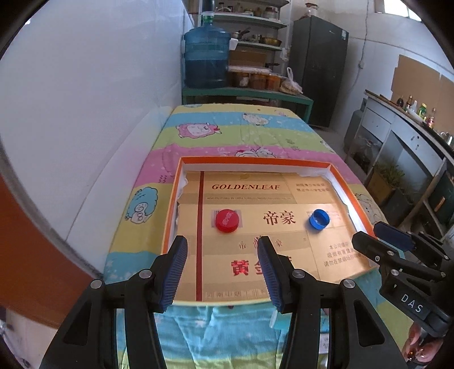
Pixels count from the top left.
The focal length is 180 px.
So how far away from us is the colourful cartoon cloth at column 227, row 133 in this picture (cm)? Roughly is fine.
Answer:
44 centimetres
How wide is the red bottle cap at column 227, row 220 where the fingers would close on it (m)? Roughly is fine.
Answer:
0.03 metres
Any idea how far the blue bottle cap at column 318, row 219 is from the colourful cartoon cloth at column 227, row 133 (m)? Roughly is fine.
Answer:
0.32 metres
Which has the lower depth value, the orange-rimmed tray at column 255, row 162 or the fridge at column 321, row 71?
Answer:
the orange-rimmed tray
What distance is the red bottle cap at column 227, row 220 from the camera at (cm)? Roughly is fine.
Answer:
22 centimetres
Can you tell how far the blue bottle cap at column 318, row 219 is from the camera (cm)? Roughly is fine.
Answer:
24 centimetres
